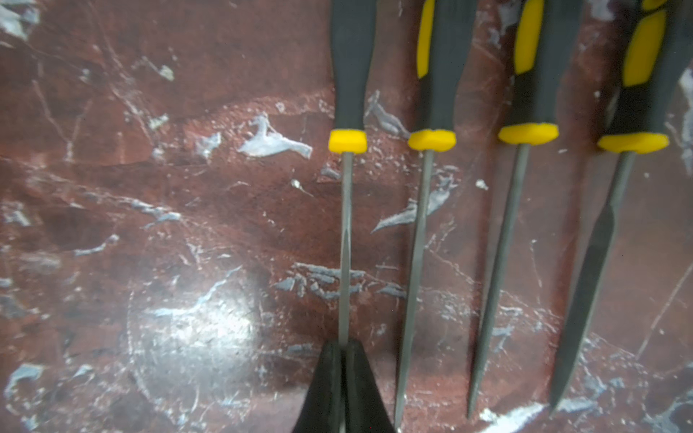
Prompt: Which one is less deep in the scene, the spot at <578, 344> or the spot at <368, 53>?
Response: The spot at <368, 53> sits closer.

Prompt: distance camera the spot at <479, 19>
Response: About 9.3 centimetres.

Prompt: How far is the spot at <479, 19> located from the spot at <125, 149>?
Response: Roughly 13.8 centimetres.

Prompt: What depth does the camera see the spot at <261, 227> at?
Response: About 9.3 centimetres from the camera.

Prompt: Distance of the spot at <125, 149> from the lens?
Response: Looks like 8.6 centimetres.

